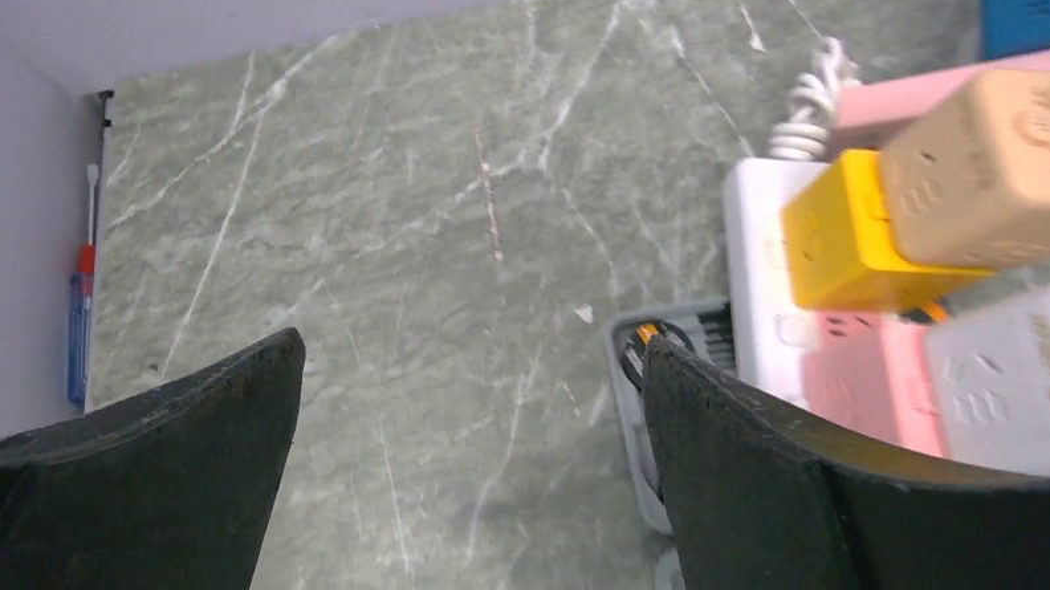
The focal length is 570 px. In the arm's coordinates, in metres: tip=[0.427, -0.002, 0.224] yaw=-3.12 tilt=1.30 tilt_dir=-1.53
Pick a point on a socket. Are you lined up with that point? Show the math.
Socket: at (971, 162)
Going straight down, the gripper lands at: (511, 443)
Offset right in the image ≈ 0.175 m
Offset up in the image ≈ 0.077 m
Image right, in the arm's axes = (cos(yaw), sin(yaw)) = (cos(-3.12), sin(-3.12)) = (-1.000, -0.022)
Image up, in the arm's axes = (-sin(yaw), cos(yaw)) = (0.022, -1.000)
Move = offset right × image right + offset up × image up = 0.175 × (-1.000, -0.022) + 0.077 × (0.022, -1.000) = (-0.173, -0.081) m
Target = tip + move = (0.427, -0.002) + (-0.173, -0.081) = (0.254, -0.083) m
Distance to move = √((-0.173)² + (-0.081)²) = 0.191 m
Lined up (within 0.02 m)? 0.191 ≥ 0.02, so no
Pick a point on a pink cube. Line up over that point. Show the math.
Pink cube: at (866, 377)
Going straight down, the gripper lands at: (511, 443)
Offset right in the image ≈ 0.153 m
Offset up in the image ≈ 0.013 m
Image right, in the arm's axes = (cos(yaw), sin(yaw)) = (cos(-3.12), sin(-3.12)) = (-1.000, -0.022)
Image up, in the arm's axes = (-sin(yaw), cos(yaw)) = (0.022, -1.000)
Move = offset right × image right + offset up × image up = 0.153 × (-1.000, -0.022) + 0.013 × (0.022, -1.000) = (-0.153, -0.016) m
Target = tip + move = (0.427, -0.002) + (-0.153, -0.016) = (0.274, -0.018) m
Distance to move = √((-0.153)² + (-0.016)²) = 0.154 m
Lined up before the move (within 0.02 m)? 0.154 ≥ 0.02, so no
